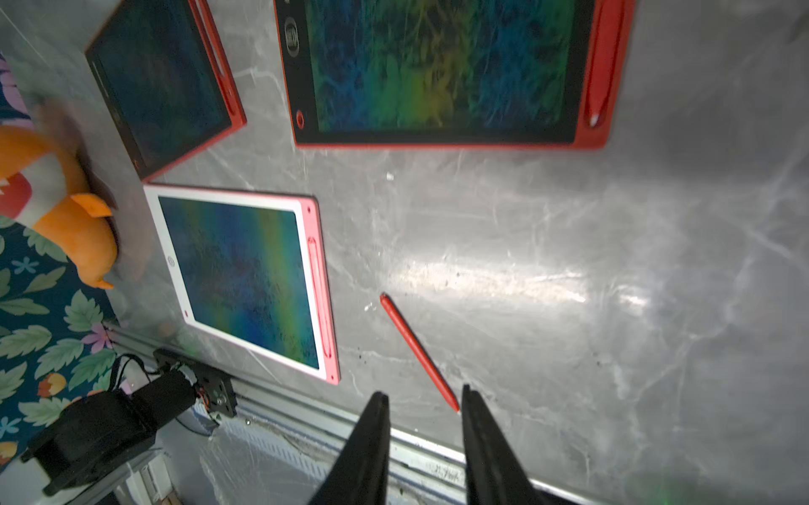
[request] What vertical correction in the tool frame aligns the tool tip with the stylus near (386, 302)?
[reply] 0.059 metres down
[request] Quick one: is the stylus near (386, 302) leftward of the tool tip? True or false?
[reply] true
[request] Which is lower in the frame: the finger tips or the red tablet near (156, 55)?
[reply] the finger tips
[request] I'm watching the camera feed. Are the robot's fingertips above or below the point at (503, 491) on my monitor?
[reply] above
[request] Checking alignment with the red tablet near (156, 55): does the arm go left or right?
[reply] left
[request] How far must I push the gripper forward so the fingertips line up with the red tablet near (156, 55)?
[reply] 0.269 metres
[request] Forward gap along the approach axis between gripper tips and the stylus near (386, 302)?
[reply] 0.136 metres
